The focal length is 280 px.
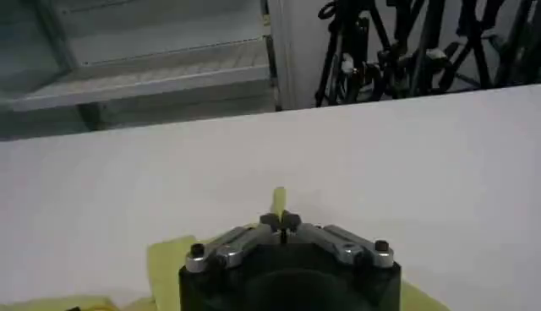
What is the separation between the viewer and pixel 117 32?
116.2 centimetres

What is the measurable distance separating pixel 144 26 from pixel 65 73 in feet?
1.174

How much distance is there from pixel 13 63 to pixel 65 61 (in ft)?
0.621

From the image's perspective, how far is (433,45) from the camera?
0.918 m

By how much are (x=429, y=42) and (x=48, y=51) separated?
143.1cm

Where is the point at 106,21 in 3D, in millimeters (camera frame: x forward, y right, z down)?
(1138, -687, -572)

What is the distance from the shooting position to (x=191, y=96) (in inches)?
47.72

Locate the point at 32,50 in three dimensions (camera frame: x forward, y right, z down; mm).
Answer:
(1051, -916, -419)

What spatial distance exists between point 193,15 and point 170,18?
3.93 inches

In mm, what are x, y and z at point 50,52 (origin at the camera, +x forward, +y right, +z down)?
(1123, -908, -438)

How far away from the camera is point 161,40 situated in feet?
3.798

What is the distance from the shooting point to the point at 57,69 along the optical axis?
3.548 ft

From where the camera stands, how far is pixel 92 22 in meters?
1.143

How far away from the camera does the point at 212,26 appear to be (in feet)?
3.665

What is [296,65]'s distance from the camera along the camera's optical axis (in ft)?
4.237

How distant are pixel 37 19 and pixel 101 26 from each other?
21.8cm

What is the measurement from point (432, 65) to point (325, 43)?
479 mm

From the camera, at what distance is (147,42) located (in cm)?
116.6
